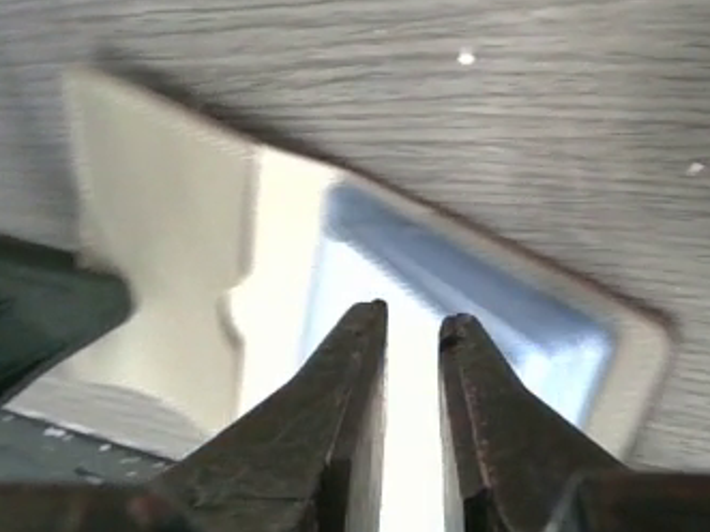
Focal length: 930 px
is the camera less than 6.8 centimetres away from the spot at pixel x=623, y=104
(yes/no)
No

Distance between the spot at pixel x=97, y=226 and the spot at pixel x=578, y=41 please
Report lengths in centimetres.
15.5 centimetres

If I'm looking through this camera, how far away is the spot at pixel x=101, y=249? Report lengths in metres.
0.271 metres

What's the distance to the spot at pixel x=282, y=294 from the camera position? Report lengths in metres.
0.240 metres

